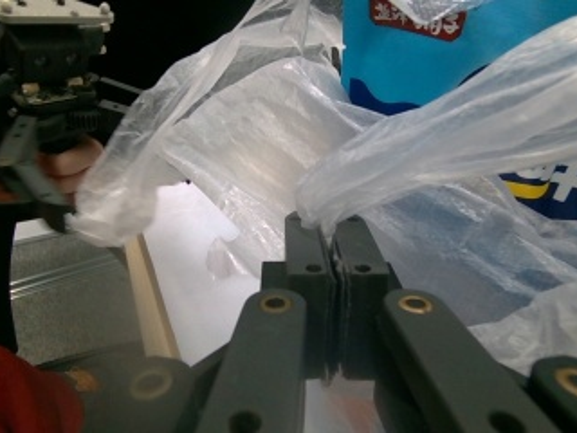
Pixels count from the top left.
- Say which is more distant from the camera: the spot at pixel x=110, y=289 or the spot at pixel x=54, y=55.
= spot at pixel x=110, y=289
- what depth is the spot at pixel x=27, y=316 at
[inches] Digits only.
= 48.8
- Am I right that the spot at pixel x=237, y=294 is closer to the camera than the spot at pixel x=316, y=244, or not?
= No.
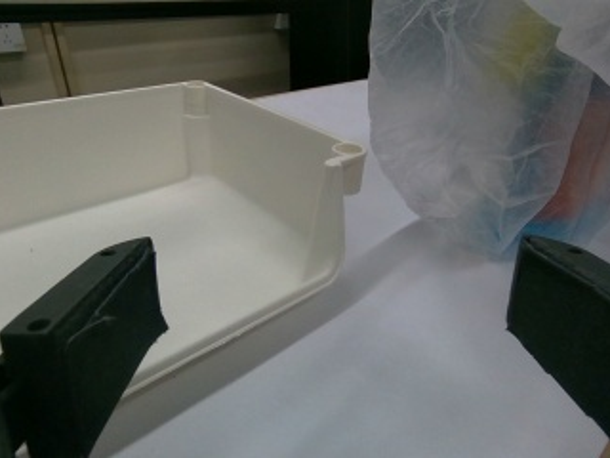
- Say which is more distant from the camera: the spot at pixel x=466, y=33 or the spot at pixel x=183, y=23.
= spot at pixel x=183, y=23
- what depth is the spot at pixel x=542, y=48 at
[inches] Digits only.
= 7.7
- Am I right that the spot at pixel x=317, y=138 is closer to the camera than the spot at pixel x=570, y=123, or not?
= No.
